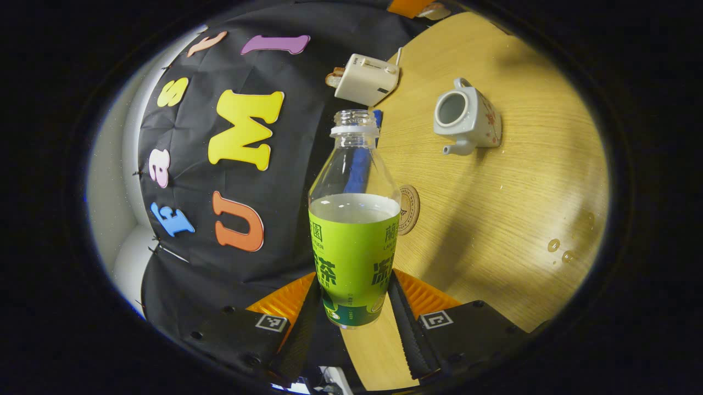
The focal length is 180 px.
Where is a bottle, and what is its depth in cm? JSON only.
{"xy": [355, 192], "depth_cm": 9.2}
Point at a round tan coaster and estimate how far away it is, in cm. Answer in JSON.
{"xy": [408, 192], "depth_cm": 28.9}
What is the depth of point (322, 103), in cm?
52.7
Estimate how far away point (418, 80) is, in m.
0.29
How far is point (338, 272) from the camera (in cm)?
9.9
